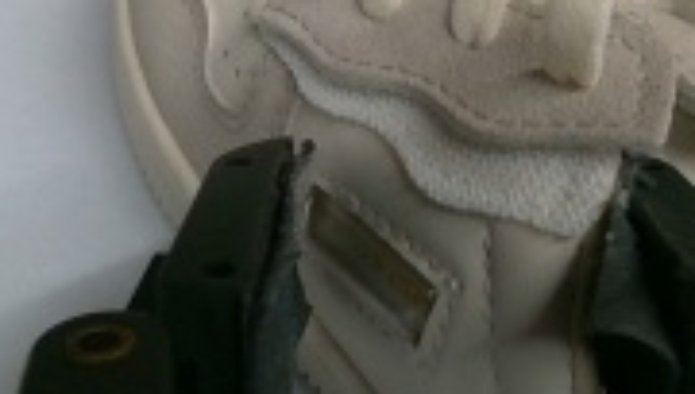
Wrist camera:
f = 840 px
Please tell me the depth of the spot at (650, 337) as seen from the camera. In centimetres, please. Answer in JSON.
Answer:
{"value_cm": 7.6}
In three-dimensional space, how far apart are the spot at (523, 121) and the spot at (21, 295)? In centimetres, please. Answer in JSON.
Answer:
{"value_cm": 8.8}
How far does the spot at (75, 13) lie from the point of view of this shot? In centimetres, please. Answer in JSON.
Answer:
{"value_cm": 16.2}
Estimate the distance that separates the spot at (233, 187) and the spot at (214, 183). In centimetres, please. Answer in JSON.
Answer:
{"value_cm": 0.2}
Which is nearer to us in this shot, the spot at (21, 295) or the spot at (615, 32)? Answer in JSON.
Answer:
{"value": "spot at (615, 32)"}
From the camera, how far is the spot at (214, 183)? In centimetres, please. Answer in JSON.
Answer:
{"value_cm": 8.8}
